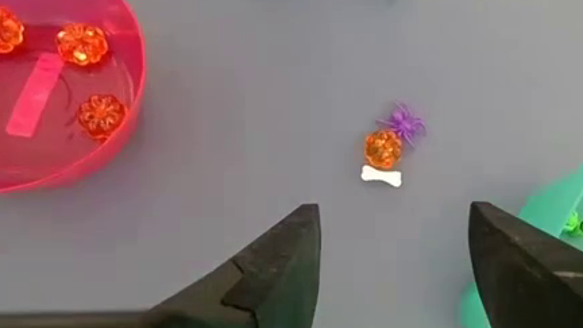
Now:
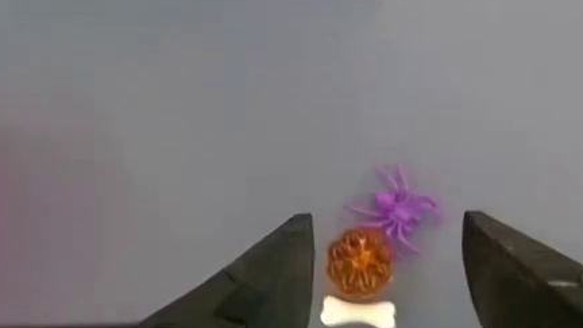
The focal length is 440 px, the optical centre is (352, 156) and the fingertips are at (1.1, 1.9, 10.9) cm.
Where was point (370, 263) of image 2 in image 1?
[388, 149]
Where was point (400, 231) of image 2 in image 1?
[405, 134]
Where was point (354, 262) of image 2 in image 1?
[380, 146]
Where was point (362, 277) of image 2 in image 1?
[384, 155]
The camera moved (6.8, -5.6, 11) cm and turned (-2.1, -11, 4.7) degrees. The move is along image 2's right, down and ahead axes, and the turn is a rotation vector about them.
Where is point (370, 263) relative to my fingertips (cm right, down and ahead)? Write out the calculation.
Match in image 1: (388, 149)
Lens distortion: small
Corrected for the turn = (388, 149) rotated by (2.1, 11, -4.7) degrees = (474, 126)
Shift in y = 126 - 263 = -137 px
Pixels from centre = 126 - 156 = -30 px
Depth = (focal length × move down - pixels from centre × move ahead) / shift = (440 × (-5.6) - (-30) × 11) / (-137) = (-2464 - (-330)) / (-137) = -2134 / (-137) = 15.6 cm
Right of the camera = (x - centre x) × depth / focal length = (370 - 352) × 15.6 / 440 = 0.6 cm
Down from the camera = (y - centre y) × depth / focal length = (263 - 156) × 15.6 / 440 = 3.8 cm
Offset = (right, down, depth) - fingertips = (0.6, 3.8, 15.6) - (1.1, 1.9, 10.9) = (-0.5, 1.9, 4.7) cm
Would closing now pinch that exact spot? no
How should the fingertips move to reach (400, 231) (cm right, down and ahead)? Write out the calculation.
Match in image 1: (405, 134)
Lens distortion: small
Corrected for the turn = (405, 134) rotated by (2.1, 11, -4.7) degrees = (491, 108)
Shift in y = 108 - 231 = -123 px
Pixels from centre = 108 - 156 = -48 px
Depth = (focal length × move down - pixels from centre × move ahead) / shift = (440 × (-5.6) - (-48) × 11) / (-123) = (-2464 - (-528)) / (-123) = -1936 / (-123) = 15.7 cm
Right of the camera = (x - centre x) × depth / focal length = (400 - 352) × 15.7 / 440 = 1.7 cm
Down from the camera = (y - centre y) × depth / focal length = (231 - 156) × 15.7 / 440 = 2.7 cm
Offset = (right, down, depth) - fingertips = (1.7, 2.7, 15.7) - (1.1, 1.9, 10.9) = (0.6, 0.8, 4.8) cm
Would closing now pinch that exact spot? no
